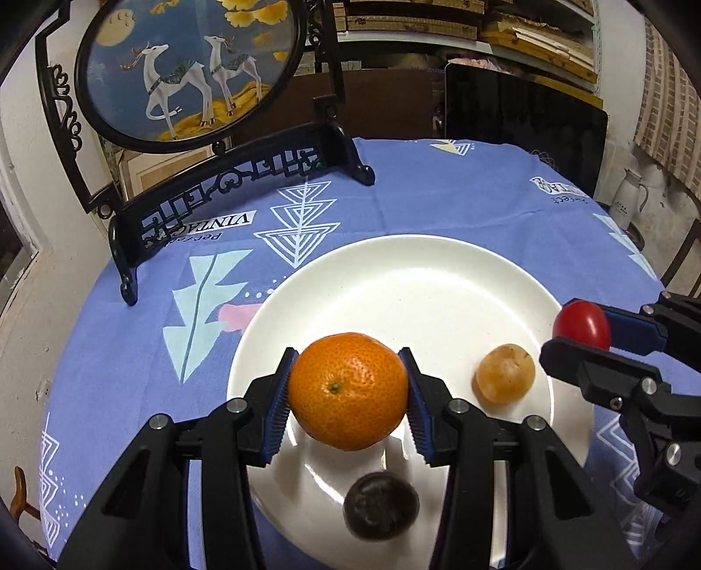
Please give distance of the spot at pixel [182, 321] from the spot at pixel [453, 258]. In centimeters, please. 26.6 cm
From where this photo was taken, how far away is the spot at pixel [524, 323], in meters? 0.188 m
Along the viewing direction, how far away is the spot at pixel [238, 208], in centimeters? 36.9 cm
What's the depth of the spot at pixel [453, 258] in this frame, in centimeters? 22.4 cm
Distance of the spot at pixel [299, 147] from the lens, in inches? 14.3 in
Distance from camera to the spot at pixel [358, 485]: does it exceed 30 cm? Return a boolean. False
